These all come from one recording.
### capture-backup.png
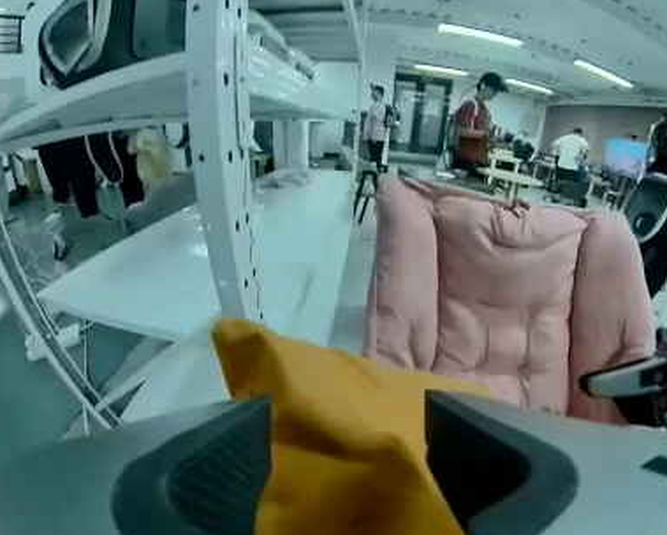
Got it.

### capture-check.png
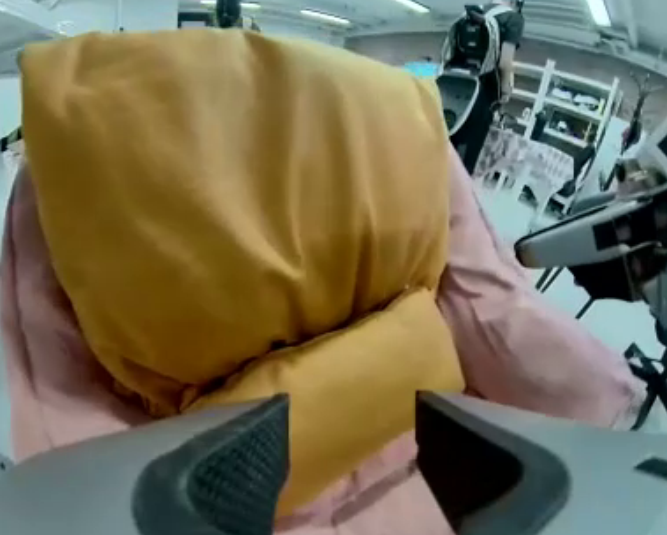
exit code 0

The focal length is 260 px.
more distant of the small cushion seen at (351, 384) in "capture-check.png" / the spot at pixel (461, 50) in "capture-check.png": The spot at pixel (461, 50) in "capture-check.png".
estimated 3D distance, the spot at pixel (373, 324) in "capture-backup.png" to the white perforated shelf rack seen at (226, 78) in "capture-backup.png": 348 mm.
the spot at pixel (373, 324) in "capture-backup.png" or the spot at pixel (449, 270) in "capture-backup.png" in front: The spot at pixel (373, 324) in "capture-backup.png".
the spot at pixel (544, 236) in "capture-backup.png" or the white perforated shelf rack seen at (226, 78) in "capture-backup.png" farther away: The spot at pixel (544, 236) in "capture-backup.png".
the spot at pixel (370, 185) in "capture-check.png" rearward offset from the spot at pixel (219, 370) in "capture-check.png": 43 mm.
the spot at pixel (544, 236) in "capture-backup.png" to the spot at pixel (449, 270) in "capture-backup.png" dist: 223 mm.
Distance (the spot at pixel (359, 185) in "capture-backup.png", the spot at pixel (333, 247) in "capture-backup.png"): 1561 mm.
